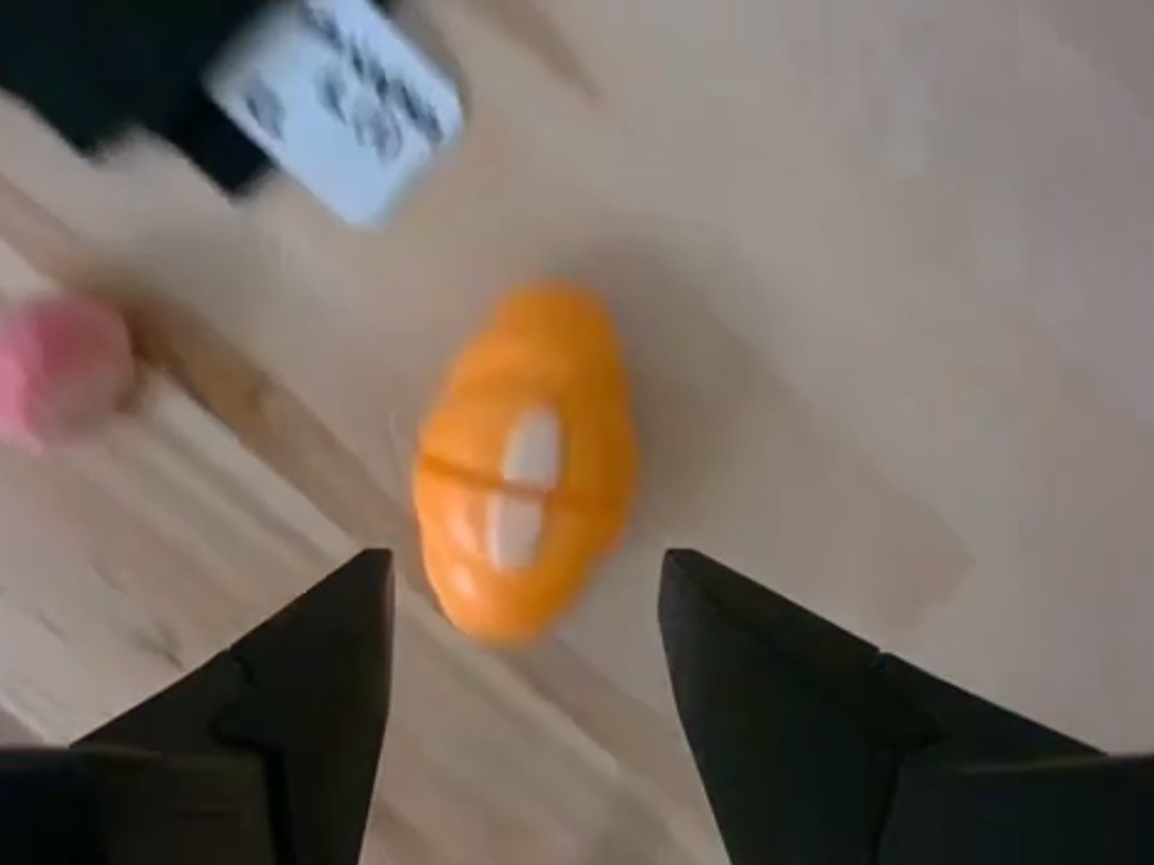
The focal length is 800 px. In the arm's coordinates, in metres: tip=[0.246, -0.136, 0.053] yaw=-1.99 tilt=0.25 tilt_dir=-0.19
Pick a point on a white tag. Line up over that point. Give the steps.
White tag: pixel (324, 85)
Where the gripper would land: (537, 535)
Offset right in the picture ≈ -0.044 m
Offset up in the picture ≈ 0.088 m
Picture right, in the arm's axes = (cos(yaw), sin(yaw)) = (cos(-1.99), sin(-1.99)) = (-0.407, -0.913)
Picture up, in the arm's axes = (-sin(yaw), cos(yaw)) = (0.913, -0.407)
Move = offset right × picture right + offset up × picture up = -0.044 × (-0.407, -0.913) + 0.088 × (0.913, -0.407) = (0.098, 0.004) m
Goal = tip + move = (0.246, -0.136) + (0.098, 0.004) = (0.344, -0.132) m
Length of the move = √(0.098² + 0.004²) = 0.098 m
Already lined up (within 0.02 m)? 0.098 ≥ 0.02, so no
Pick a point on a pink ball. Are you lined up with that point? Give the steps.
Pink ball: pixel (50, 357)
Where the gripper would land: (537, 535)
Offset right in the picture ≈ -0.093 m
Offset up in the picture ≈ 0.033 m
Picture right, in the arm's axes = (cos(yaw), sin(yaw)) = (cos(-1.99), sin(-1.99)) = (-0.407, -0.913)
Picture up, in the arm's axes = (-sin(yaw), cos(yaw)) = (0.913, -0.407)
Move = offset right × picture right + offset up × picture up = -0.093 × (-0.407, -0.913) + 0.033 × (0.913, -0.407) = (0.068, 0.071) m
Goal = tip + move = (0.246, -0.136) + (0.068, 0.071) = (0.314, -0.065) m
Length of the move = √(0.068² + 0.071²) = 0.098 m
Lined up (within 0.02 m)? 0.098 ≥ 0.02, so no
